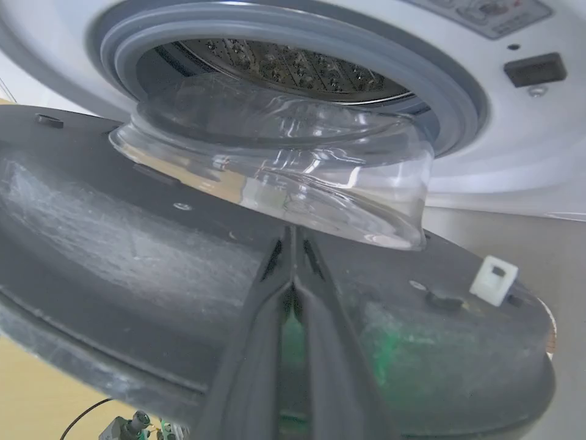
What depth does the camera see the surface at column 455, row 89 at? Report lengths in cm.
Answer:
Approximately 17.1 cm.
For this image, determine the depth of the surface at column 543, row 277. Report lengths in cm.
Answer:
Approximately 50.2 cm.
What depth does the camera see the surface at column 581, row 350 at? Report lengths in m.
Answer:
Approximately 0.455 m.
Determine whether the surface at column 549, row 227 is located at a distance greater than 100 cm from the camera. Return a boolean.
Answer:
False
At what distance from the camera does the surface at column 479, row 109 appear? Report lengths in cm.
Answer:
Approximately 18.8 cm.
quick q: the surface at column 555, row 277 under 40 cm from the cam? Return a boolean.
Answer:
False
